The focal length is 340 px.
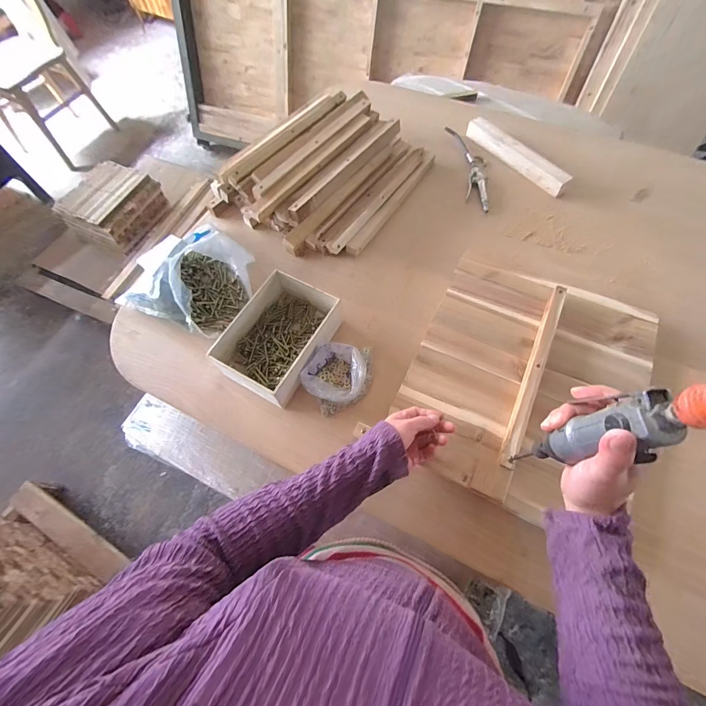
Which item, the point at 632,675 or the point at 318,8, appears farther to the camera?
the point at 318,8

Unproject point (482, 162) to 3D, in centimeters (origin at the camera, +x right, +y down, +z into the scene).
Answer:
(29.8, -43.7, 79.8)

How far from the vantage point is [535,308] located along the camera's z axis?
23.84 inches

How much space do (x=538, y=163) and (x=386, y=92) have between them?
0.472 meters

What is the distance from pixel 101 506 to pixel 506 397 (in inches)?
56.59

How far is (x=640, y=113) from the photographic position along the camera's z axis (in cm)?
132.4

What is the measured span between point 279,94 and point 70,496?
205.6 cm

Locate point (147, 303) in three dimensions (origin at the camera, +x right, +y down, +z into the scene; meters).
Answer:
(-0.371, -0.089, 0.624)

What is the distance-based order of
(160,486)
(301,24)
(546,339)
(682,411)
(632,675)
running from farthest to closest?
(301,24) → (160,486) → (546,339) → (632,675) → (682,411)

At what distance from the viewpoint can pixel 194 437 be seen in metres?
0.621

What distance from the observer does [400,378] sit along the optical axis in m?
0.561

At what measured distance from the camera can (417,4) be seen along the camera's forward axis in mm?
1429

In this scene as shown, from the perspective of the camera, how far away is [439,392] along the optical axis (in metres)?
0.547

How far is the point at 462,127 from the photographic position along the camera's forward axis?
2.803 feet

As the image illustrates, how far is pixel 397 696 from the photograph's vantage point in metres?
0.197

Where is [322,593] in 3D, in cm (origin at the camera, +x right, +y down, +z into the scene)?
(-2.1, 17.0, 24.1)

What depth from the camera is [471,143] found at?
827mm

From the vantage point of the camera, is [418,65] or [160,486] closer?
[160,486]

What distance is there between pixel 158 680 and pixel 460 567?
1.525 ft

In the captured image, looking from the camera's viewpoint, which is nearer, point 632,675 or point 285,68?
point 632,675

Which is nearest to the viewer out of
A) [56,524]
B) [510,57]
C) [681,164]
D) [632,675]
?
[632,675]

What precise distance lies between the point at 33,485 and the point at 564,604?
5.198 feet

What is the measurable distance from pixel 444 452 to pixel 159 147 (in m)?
2.642
